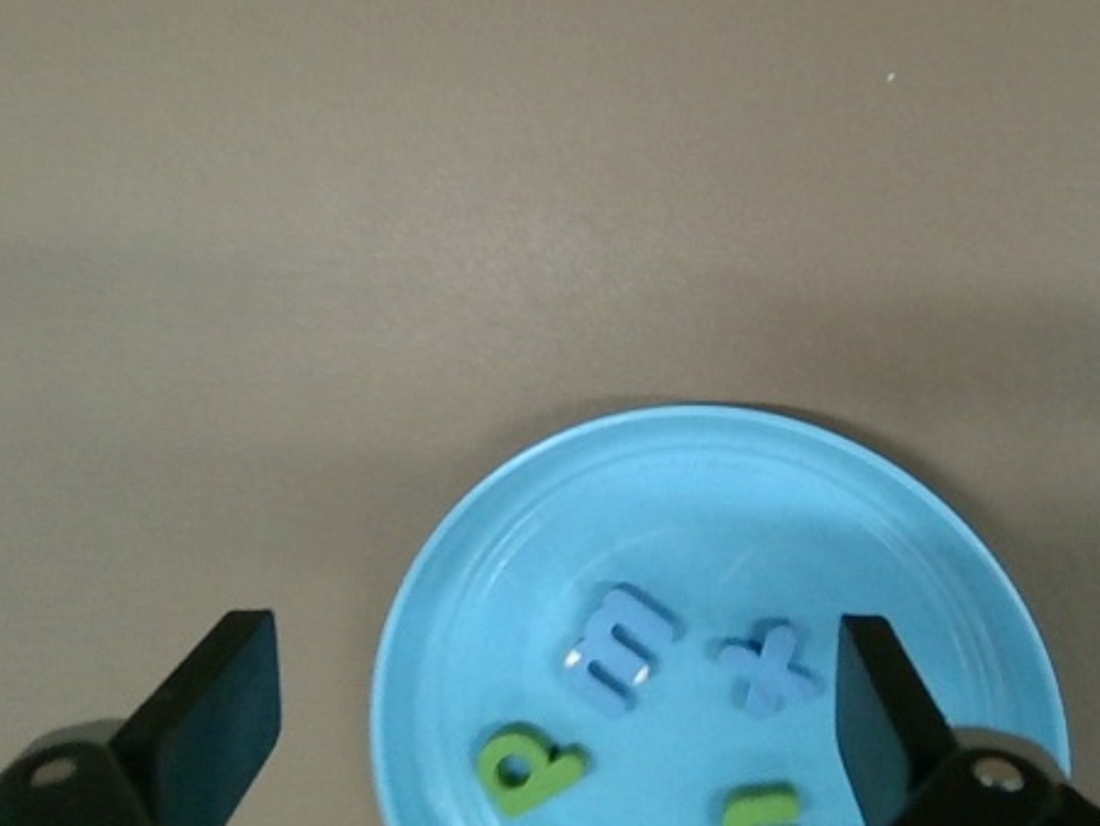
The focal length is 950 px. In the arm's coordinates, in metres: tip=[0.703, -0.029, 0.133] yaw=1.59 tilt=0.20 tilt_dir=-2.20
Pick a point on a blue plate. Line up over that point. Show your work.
Blue plate: pixel (590, 609)
Where the gripper would land: (651, 523)
Offset right in the picture ≈ -0.021 m
Offset up in the picture ≈ -0.028 m
Picture right, in the arm's axes = (cos(yaw), sin(yaw)) = (cos(1.59), sin(1.59)) = (-0.019, 1.000)
Picture up, in the arm's axes = (-sin(yaw), cos(yaw)) = (-1.000, -0.019)
Move = offset right × picture right + offset up × picture up = -0.021 × (-0.019, 1.000) + (-0.028) × (-1.000, -0.019) = (0.028, -0.020) m
Goal = tip + move = (0.703, -0.029) + (0.028, -0.020) = (0.731, -0.049) m
Distance to move = √(0.028² + (-0.020)²) = 0.034 m
Lined up before the move (within 0.02 m)? 0.034 ≥ 0.02, so no
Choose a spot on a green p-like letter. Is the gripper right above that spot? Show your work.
Green p-like letter: pixel (524, 768)
Where the gripper would land: (651, 523)
Offset right in the picture ≈ -0.043 m
Offset up in the picture ≈ -0.079 m
Picture right, in the arm's axes = (cos(yaw), sin(yaw)) = (cos(1.59), sin(1.59)) = (-0.019, 1.000)
Picture up, in the arm's axes = (-sin(yaw), cos(yaw)) = (-1.000, -0.019)
Move = offset right × picture right + offset up × picture up = -0.043 × (-0.019, 1.000) + (-0.079) × (-1.000, -0.019) = (0.080, -0.041) m
Goal = tip + move = (0.703, -0.029) + (0.080, -0.041) = (0.783, -0.070) m
Distance to move = √(0.080² + (-0.041)²) = 0.090 m
Lined up (within 0.02 m)? 0.090 ≥ 0.02, so no
